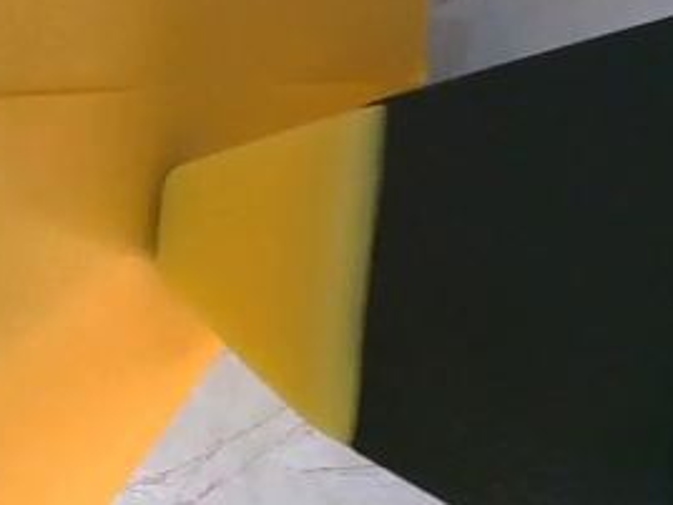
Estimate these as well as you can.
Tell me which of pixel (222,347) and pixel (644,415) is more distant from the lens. pixel (222,347)
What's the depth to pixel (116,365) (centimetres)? 12.9 centimetres
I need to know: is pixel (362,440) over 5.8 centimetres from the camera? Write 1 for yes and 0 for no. 1
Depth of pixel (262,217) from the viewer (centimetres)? 10.7 centimetres
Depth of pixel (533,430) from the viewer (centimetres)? 9.4 centimetres
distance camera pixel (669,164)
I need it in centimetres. 8.9 centimetres
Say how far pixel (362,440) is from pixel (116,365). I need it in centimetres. 4.3 centimetres
